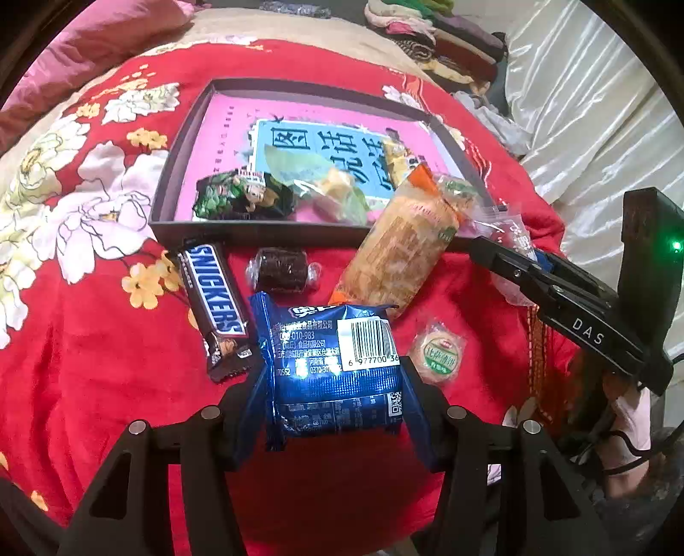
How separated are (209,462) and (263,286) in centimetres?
10.4

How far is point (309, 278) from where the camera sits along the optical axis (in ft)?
0.51

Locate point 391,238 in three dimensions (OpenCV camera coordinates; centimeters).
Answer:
(3.1, -3.1, 14.5)

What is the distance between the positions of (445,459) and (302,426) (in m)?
0.06

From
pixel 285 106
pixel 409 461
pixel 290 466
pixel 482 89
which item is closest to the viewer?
pixel 290 466

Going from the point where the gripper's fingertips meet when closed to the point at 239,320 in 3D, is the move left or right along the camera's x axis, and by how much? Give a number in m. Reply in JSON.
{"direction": "left", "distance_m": 0.053}

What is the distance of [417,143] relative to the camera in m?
0.29

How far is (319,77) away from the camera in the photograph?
0.32 metres

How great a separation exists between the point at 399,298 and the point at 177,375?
0.457 feet

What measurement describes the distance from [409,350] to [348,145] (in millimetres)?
208

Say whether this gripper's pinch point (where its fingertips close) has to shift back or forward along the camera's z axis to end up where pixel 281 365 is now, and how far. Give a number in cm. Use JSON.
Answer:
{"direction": "back", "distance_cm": 3.2}

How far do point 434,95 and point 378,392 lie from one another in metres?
0.65

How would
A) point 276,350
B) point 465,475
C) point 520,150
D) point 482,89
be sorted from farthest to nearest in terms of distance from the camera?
point 482,89, point 520,150, point 276,350, point 465,475

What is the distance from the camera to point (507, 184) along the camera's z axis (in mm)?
311

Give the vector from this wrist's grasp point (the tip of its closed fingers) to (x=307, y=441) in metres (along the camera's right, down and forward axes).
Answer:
(-0.016, 0.049, 0.002)

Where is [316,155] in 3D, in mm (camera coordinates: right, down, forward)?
(-19, -127, 221)

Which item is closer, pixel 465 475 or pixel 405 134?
pixel 465 475

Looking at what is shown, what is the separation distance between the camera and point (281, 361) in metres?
0.10

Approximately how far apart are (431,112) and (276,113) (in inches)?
13.22

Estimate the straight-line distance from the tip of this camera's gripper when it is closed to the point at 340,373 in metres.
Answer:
0.03

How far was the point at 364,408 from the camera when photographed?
0.10 m

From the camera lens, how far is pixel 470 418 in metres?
0.07

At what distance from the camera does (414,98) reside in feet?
1.34

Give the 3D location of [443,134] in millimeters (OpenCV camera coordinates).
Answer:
(146, -216, 291)

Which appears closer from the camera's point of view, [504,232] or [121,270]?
[121,270]

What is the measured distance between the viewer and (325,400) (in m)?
0.10
